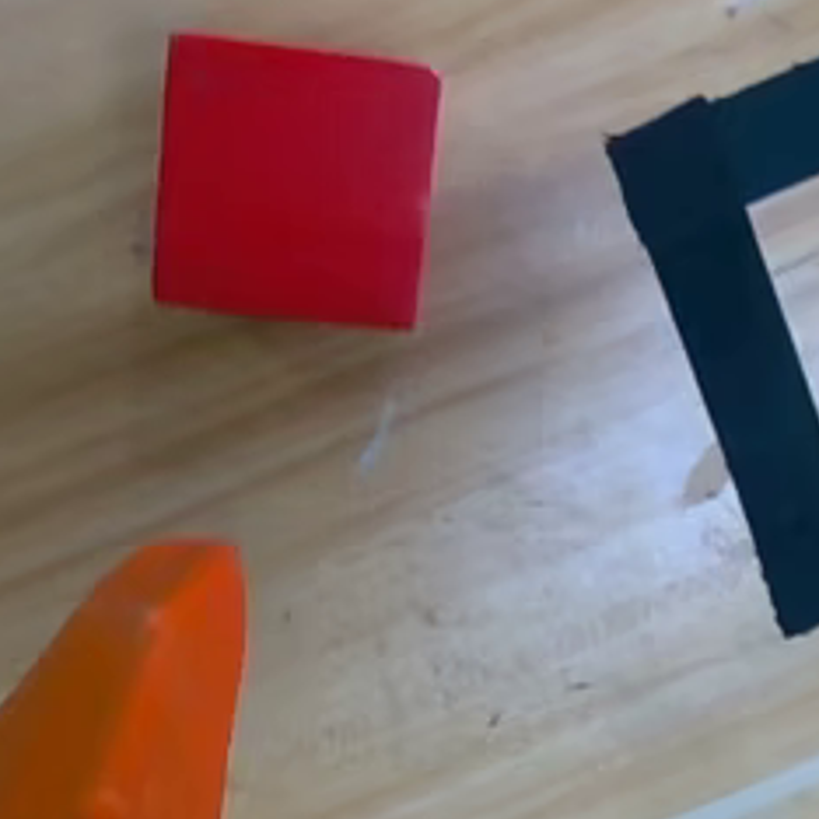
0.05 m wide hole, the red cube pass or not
yes
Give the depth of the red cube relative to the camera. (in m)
0.204
